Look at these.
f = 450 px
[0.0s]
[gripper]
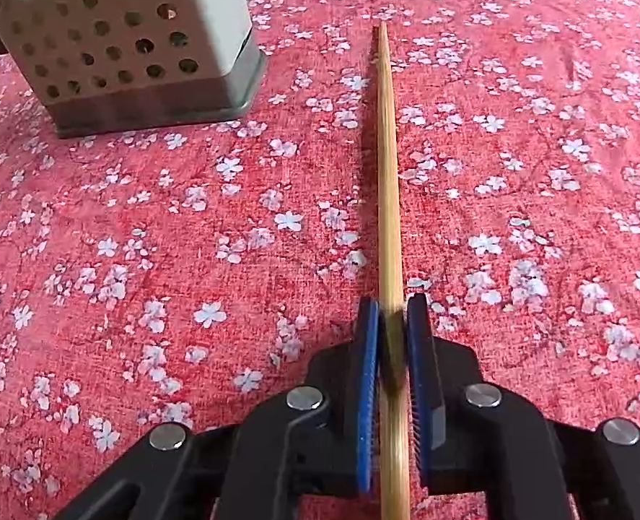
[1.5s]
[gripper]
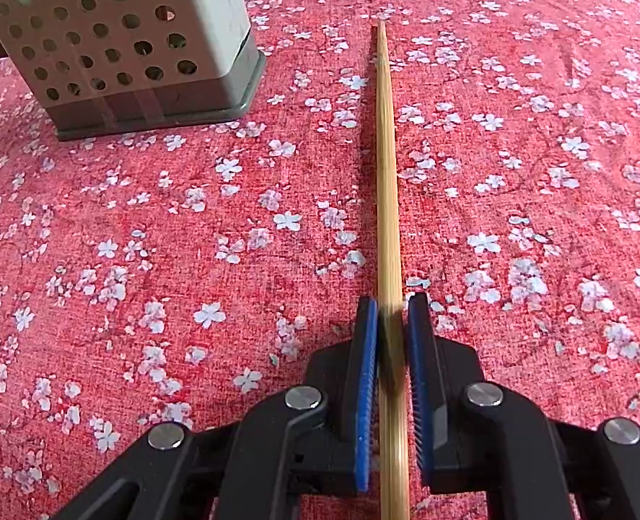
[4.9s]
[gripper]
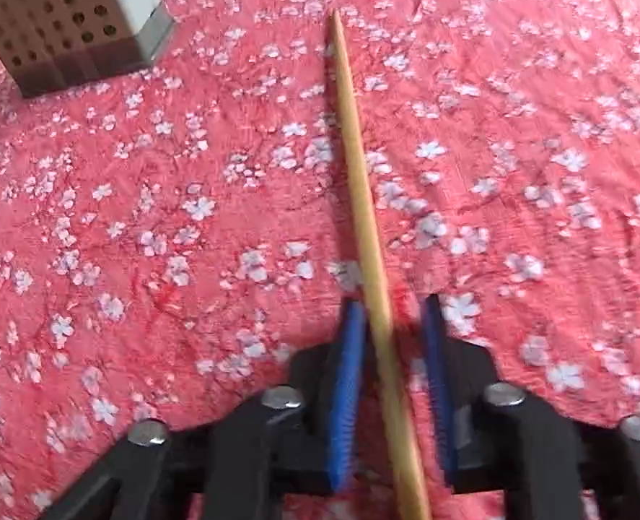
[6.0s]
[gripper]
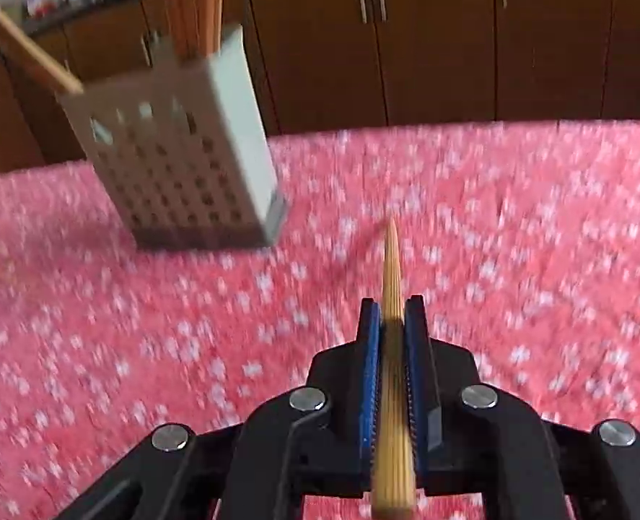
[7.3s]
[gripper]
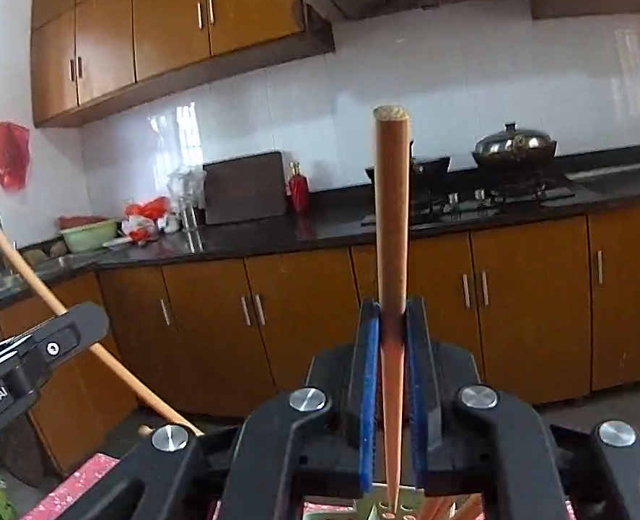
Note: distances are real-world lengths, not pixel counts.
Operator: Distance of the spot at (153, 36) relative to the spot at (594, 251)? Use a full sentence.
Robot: The estimated distance from the spot at (153, 36) to the spot at (594, 251) is 186.7cm.
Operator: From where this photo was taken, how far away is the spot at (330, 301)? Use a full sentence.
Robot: The photo places the spot at (330, 301) at a depth of 145.8cm.
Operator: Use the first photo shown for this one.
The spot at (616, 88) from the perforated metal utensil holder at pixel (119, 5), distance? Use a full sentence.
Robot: Between the spot at (616, 88) and the perforated metal utensil holder at pixel (119, 5), the distance is 23.3cm.
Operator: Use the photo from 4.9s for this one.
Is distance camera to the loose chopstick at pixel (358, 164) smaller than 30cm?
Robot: yes
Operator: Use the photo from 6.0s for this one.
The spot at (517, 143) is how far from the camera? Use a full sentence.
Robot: In camera coordinates, the spot at (517, 143) has a depth of 34.9cm.
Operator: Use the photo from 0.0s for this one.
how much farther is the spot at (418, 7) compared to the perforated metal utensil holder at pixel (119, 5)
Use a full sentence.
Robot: The camera's distance to the spot at (418, 7) is greater than its distance to the perforated metal utensil holder at pixel (119, 5) by 8.2cm.
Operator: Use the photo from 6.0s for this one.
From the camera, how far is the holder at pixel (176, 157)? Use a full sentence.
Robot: The distance from the camera to the holder at pixel (176, 157) is 27.1cm.
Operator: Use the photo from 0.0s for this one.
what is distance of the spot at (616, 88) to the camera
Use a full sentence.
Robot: Relative to the camera, the spot at (616, 88) sits at a depth of 17.0cm.
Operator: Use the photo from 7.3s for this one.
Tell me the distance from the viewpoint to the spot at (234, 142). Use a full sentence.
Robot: Along the camera's viewing axis, the spot at (234, 142) is 202.4cm out.
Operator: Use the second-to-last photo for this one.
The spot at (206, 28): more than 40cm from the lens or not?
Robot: no
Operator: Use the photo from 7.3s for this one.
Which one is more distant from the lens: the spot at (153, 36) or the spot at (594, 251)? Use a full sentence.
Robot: Of the spot at (153, 36) and the spot at (594, 251), the one with the larger depth is the spot at (153, 36).
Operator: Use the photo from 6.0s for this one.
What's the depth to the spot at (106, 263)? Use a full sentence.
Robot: The z-distance from the camera to the spot at (106, 263) is 34.1cm.
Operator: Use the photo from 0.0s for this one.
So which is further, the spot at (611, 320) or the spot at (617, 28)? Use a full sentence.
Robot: In terms of distance to the camera, between the spot at (611, 320) and the spot at (617, 28) the larger belongs to the spot at (617, 28).
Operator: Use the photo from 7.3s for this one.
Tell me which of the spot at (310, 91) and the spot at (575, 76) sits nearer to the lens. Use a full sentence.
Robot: Weighing the spot at (310, 91) against the spot at (575, 76) for camera distance, the nearer is the spot at (575, 76).
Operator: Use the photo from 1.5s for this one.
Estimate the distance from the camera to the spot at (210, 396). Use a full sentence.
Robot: Seen from the camera, the spot at (210, 396) lies at a depth of 12.8cm.
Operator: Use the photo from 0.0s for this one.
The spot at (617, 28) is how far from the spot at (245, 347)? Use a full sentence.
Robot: Between the spot at (245, 347) and the spot at (617, 28), the distance is 26.6cm.
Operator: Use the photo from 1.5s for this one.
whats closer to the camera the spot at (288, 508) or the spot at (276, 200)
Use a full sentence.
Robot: Comparing the spot at (288, 508) with the spot at (276, 200), the nearer to the camera is the spot at (288, 508).
